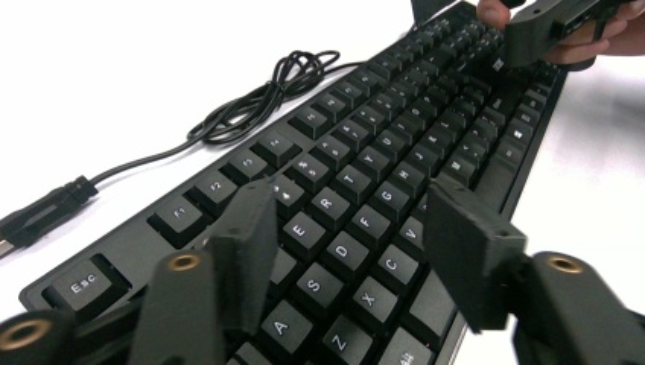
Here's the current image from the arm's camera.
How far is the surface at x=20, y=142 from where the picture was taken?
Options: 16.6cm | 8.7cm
16.6cm
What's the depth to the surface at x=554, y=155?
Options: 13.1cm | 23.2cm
23.2cm
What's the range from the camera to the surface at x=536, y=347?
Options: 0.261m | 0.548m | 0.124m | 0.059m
0.059m
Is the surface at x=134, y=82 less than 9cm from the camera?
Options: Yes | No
No
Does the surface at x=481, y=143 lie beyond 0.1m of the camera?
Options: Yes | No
Yes
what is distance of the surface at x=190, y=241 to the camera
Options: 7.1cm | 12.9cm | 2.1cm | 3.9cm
12.9cm
